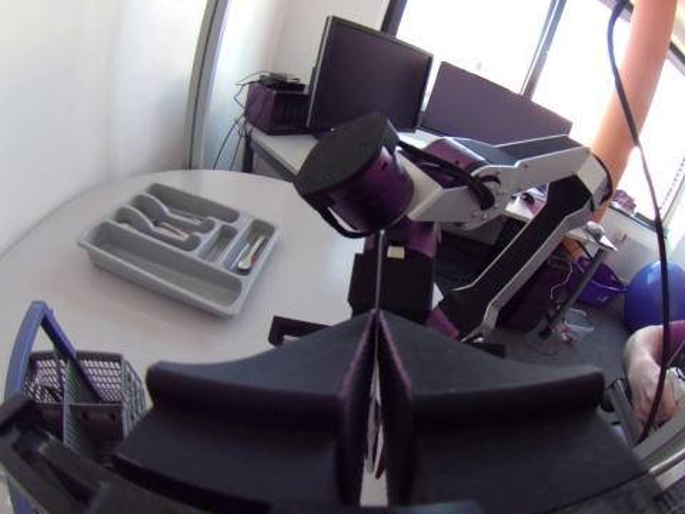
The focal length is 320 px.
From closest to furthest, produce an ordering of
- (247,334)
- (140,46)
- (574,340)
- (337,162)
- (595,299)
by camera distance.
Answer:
(337,162), (247,334), (140,46), (574,340), (595,299)

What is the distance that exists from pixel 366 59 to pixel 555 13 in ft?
5.772

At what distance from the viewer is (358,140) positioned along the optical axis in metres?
0.187

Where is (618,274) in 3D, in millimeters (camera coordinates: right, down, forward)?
(2842, 252, 2460)

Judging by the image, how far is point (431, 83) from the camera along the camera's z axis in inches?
57.35

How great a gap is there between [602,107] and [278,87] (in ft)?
7.858

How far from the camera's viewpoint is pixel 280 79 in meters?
1.229

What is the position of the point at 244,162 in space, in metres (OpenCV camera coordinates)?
(-0.488, -0.456, 1.493)

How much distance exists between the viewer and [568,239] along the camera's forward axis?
1591 mm

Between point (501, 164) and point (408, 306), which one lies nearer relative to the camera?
point (408, 306)

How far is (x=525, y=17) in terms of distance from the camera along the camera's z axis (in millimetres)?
1595

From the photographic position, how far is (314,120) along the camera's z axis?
1165 millimetres

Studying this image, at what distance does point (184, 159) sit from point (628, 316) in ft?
10.658

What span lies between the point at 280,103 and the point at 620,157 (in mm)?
2202

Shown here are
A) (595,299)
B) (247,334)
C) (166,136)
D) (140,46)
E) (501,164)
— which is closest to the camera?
(501,164)

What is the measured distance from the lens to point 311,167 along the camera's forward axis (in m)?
0.201

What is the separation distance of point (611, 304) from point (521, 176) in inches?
123.10

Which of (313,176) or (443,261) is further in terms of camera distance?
(443,261)

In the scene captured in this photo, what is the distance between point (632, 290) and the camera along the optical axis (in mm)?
1937

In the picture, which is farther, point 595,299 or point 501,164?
point 595,299

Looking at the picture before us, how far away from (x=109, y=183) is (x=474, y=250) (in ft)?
7.749

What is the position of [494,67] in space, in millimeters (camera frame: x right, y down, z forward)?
(1089, -1377, 1878)

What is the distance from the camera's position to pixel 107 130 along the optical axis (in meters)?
0.708
